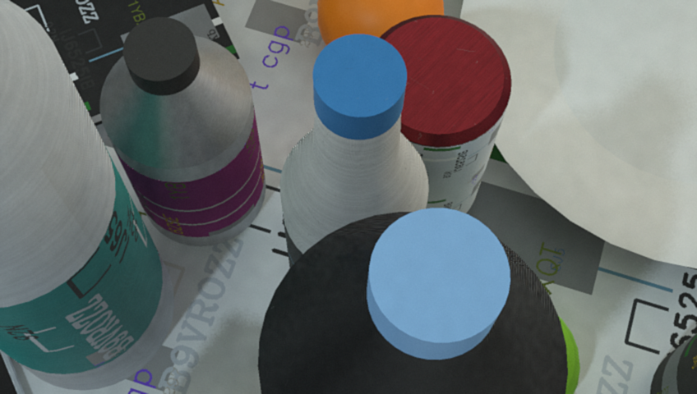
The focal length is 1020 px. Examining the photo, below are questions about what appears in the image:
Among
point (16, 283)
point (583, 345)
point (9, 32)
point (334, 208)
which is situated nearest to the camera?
point (9, 32)

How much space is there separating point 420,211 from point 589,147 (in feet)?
1.191

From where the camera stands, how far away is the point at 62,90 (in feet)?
1.042

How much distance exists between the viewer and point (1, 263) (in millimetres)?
336

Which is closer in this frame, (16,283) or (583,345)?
(16,283)

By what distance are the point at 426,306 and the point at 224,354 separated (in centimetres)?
32.6

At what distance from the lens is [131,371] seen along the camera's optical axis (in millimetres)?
513

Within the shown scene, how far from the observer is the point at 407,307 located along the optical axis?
213 millimetres

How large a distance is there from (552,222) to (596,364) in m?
0.080

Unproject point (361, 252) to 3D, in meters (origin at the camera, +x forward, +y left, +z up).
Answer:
(0.261, -0.003, -0.014)

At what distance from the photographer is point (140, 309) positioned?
46.4 cm

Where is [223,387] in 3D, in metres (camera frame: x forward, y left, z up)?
(0.518, 0.063, -0.097)

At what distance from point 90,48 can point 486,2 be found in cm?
22.6

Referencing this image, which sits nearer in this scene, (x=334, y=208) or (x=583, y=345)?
(x=334, y=208)

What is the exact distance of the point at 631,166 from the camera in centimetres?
56.2

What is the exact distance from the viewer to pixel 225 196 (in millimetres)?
494

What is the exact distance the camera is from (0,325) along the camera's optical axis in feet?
1.295

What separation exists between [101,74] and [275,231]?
0.133 m

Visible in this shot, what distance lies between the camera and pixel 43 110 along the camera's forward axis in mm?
308

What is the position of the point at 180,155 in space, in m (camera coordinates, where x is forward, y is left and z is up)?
(0.444, 0.073, 0.018)

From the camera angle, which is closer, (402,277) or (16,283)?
(402,277)

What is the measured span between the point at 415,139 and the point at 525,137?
13.2 centimetres

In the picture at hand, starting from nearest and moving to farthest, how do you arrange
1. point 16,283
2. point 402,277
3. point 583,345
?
point 402,277 → point 16,283 → point 583,345
